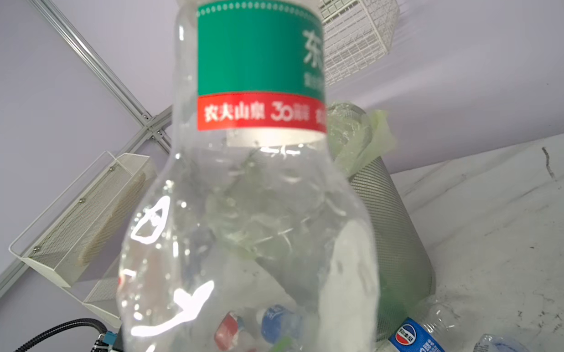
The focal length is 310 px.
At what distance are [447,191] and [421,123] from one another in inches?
5.48

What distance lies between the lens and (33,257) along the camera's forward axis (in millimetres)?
627

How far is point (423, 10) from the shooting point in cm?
53.7

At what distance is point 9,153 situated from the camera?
2.147 feet

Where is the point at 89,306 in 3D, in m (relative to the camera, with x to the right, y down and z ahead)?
(-0.455, 0.287, 0.680)

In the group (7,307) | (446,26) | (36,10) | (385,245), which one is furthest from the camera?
(36,10)

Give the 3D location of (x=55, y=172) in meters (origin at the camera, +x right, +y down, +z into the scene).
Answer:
(-0.578, -0.008, 0.722)

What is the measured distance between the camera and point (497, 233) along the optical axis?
0.520m

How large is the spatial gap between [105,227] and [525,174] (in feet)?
2.670

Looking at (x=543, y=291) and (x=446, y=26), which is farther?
(x=446, y=26)

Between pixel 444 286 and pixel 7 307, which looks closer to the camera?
pixel 444 286

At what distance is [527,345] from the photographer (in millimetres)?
409

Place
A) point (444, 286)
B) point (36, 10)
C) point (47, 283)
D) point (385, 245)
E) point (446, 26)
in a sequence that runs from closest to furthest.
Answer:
point (385, 245) < point (444, 286) < point (446, 26) < point (47, 283) < point (36, 10)

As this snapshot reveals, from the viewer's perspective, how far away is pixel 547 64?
539 mm

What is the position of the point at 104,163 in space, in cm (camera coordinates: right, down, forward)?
(-50.1, -3.4, 81.1)

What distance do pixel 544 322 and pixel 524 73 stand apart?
0.364m

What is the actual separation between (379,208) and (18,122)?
0.830m

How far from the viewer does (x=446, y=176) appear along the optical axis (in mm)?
653

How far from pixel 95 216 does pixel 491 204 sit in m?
0.846

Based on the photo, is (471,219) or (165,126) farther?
(165,126)

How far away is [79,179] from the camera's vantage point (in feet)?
2.478

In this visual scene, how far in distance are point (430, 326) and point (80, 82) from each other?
966 mm

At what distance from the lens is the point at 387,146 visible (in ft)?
1.262
